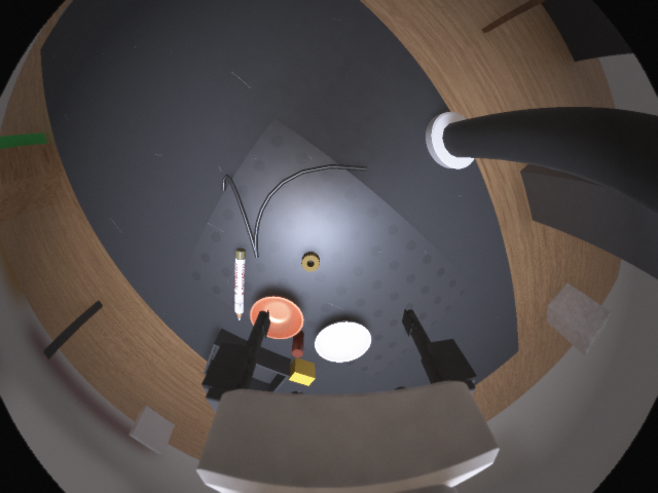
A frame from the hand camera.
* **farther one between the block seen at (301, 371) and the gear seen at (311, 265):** The block
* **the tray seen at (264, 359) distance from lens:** 37.1cm
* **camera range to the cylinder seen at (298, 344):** 34.5cm
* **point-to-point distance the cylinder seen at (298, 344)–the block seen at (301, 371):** 8.4cm
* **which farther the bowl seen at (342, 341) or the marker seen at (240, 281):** The bowl
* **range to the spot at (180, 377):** 140.1cm
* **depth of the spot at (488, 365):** 49.8cm
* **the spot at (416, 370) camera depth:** 45.5cm
